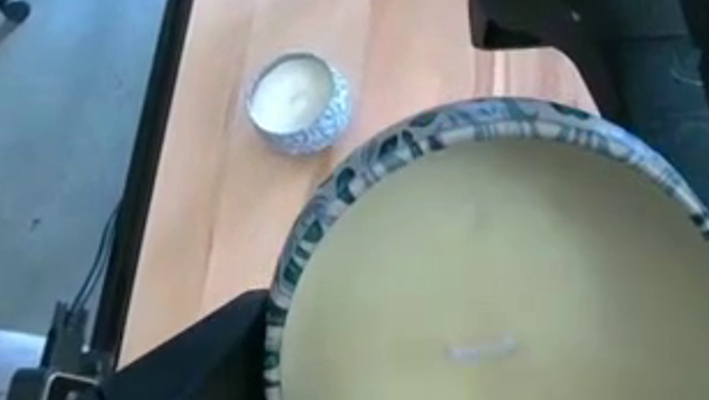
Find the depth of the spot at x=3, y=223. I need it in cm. Depth: 170.0 cm.
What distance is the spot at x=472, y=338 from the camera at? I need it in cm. Somewhere near 9.4 cm.
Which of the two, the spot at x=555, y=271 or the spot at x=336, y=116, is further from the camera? The spot at x=336, y=116 lies farther out.
